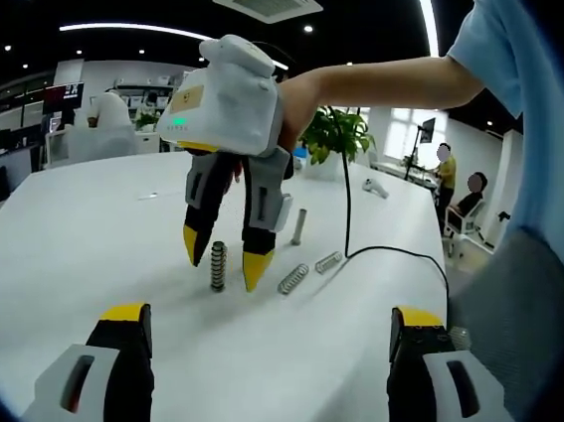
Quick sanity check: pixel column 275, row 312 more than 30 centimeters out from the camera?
no
